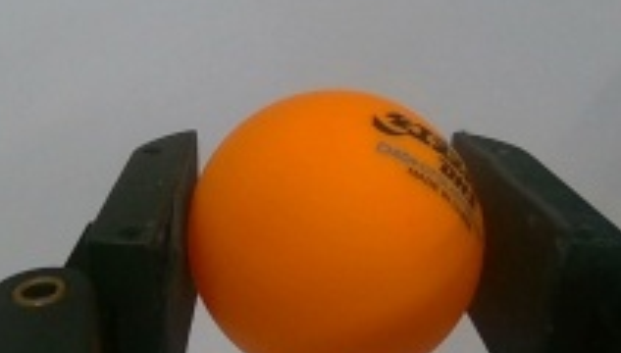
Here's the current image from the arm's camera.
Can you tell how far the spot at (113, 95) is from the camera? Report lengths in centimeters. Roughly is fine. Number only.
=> 28
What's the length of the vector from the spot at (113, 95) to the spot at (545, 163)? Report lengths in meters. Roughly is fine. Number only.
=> 0.21
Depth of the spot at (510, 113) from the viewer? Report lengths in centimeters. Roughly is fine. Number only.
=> 34
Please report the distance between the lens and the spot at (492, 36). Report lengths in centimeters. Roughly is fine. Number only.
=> 37
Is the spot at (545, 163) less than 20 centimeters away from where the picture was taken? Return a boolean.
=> false
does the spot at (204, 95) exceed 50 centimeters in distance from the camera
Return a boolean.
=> false
